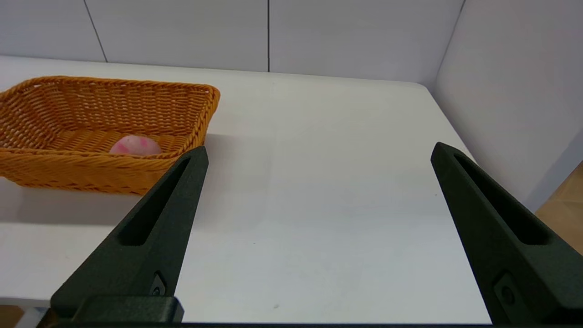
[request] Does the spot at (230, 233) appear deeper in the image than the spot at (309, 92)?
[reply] No.
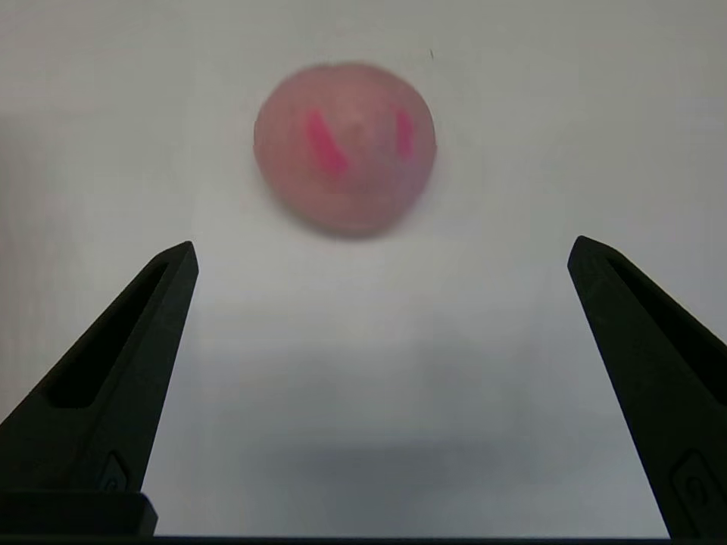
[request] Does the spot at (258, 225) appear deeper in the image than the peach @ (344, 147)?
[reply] Yes.
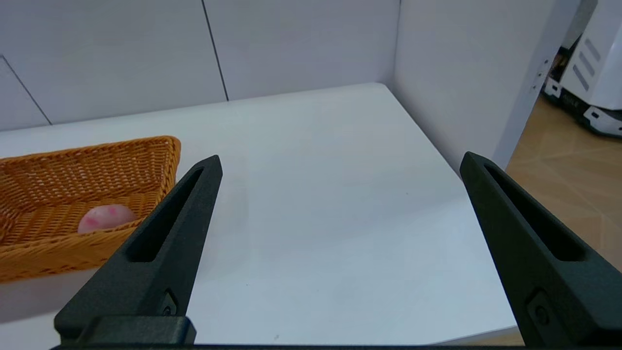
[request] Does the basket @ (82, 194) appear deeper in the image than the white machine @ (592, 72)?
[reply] No.
